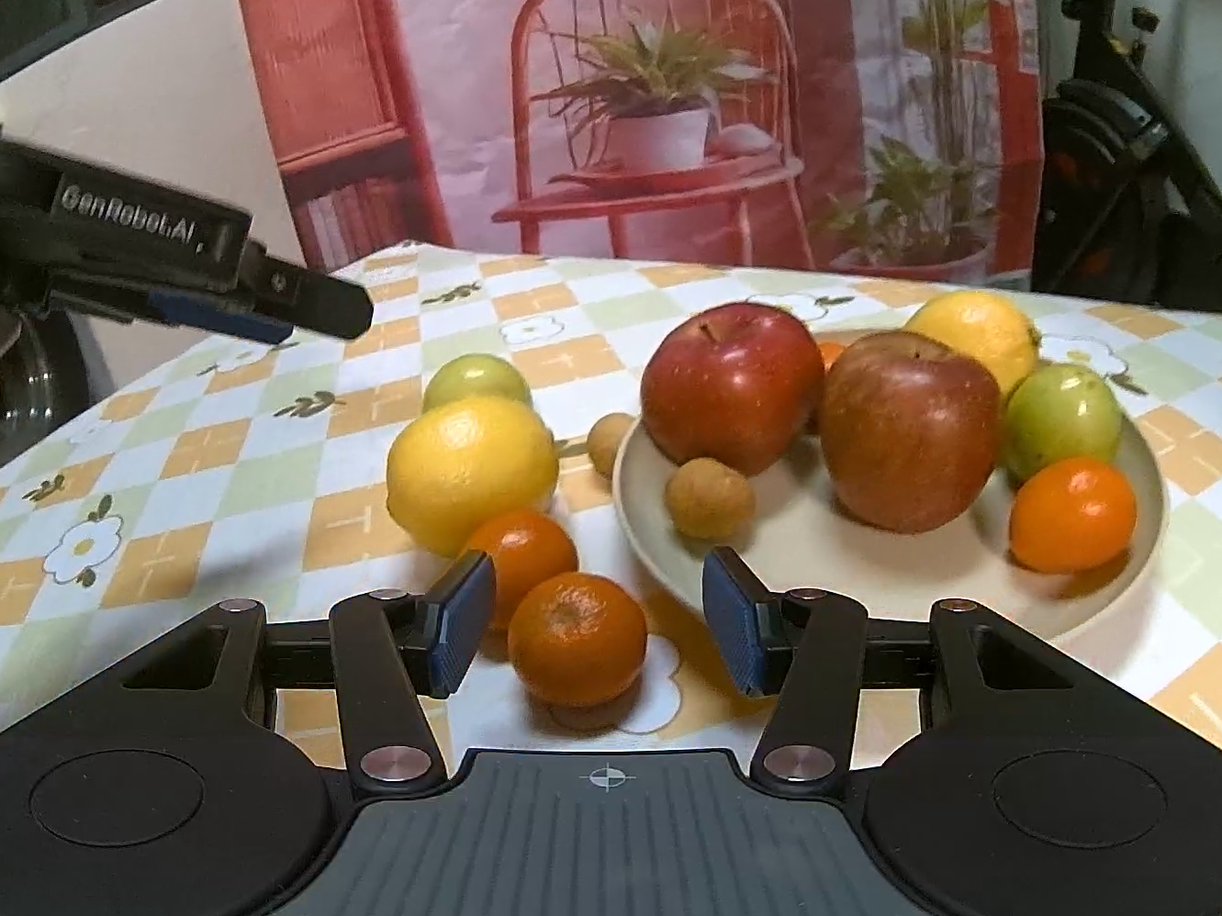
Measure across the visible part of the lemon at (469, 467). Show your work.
True span: about 6.3 cm
Endpoints: (388, 512), (545, 426)
Span in the image = sqrt((545 - 388)^2 + (512 - 426)^2) = 179 px
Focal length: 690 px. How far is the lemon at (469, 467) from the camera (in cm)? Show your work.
Distance = focal length * true span / span in the image = 690 * 6.3 / 179 = 24.3 cm
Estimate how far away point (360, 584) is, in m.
0.24
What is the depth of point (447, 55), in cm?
79.3
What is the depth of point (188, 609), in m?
0.23
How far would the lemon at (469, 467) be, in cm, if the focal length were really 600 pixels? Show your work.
Distance = focal length * true span / span in the image = 600 * 6.3 / 179 = 21.1 cm
